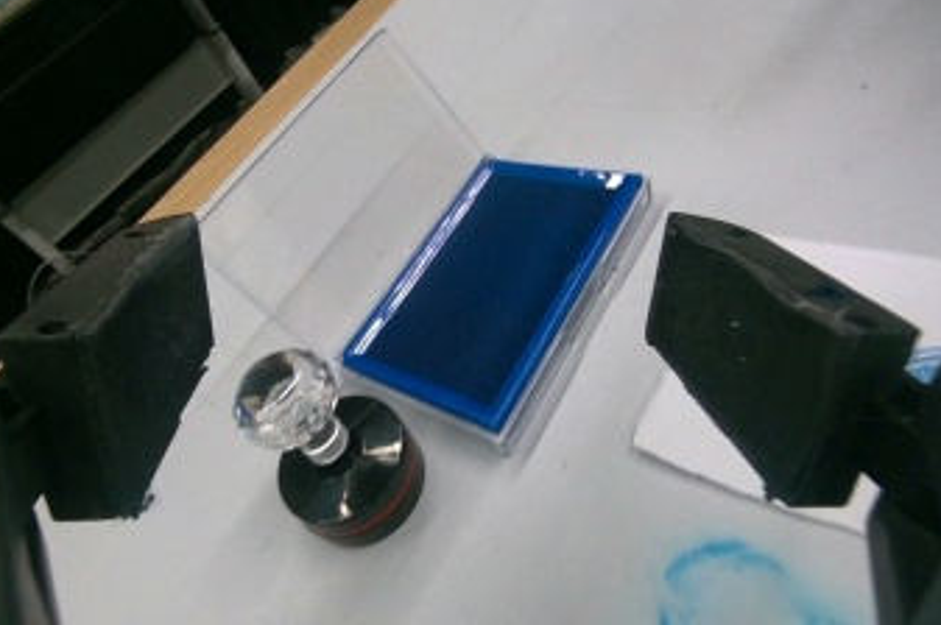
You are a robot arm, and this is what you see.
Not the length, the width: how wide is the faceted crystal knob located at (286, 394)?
3.1 centimetres
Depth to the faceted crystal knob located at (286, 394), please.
19.1 centimetres
